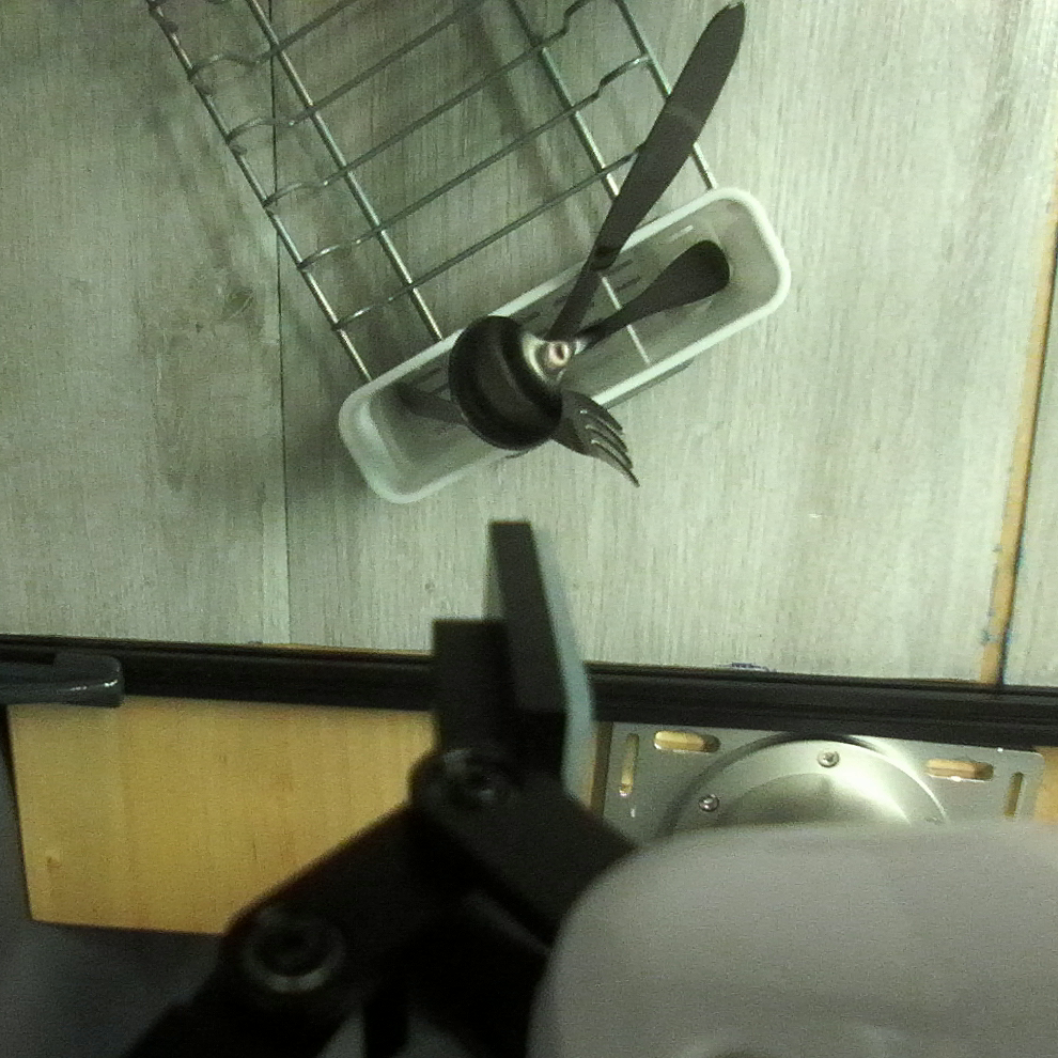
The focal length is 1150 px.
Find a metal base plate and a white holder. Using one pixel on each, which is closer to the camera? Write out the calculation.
Metal base plate: at (654, 779), depth ≈ 53.3 cm
White holder: at (390, 454), depth ≈ 42.6 cm
Comparison: 42.6 < 53.3
Closer: white holder
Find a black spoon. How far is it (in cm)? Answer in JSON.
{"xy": [503, 384], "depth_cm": 34.7}
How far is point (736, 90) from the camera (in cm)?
44.8
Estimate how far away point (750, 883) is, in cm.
7.7
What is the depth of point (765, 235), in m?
0.367
